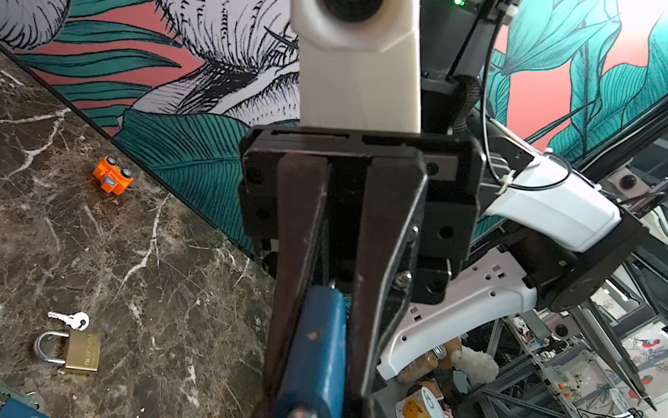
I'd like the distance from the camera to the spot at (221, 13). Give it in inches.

21.8 inches

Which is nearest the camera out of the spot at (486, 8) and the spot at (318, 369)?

The spot at (318, 369)

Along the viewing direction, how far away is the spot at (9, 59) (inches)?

18.8 inches

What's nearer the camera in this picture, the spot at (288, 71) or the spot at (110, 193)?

The spot at (110, 193)

